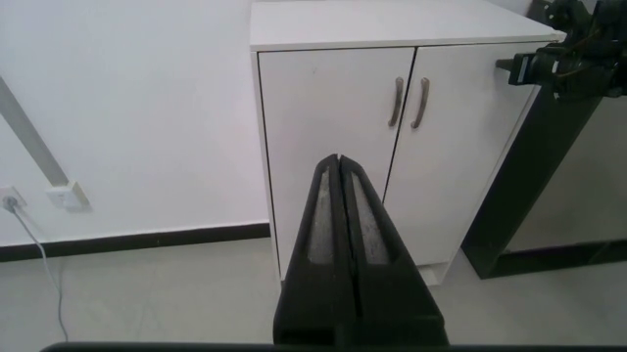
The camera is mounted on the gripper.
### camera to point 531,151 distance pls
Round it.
82 cm

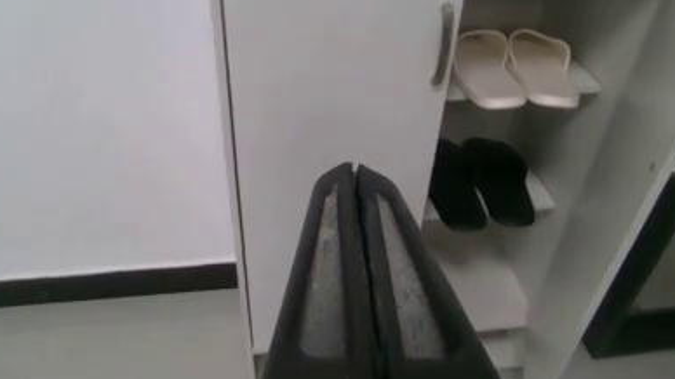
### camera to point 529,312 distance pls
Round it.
106 cm

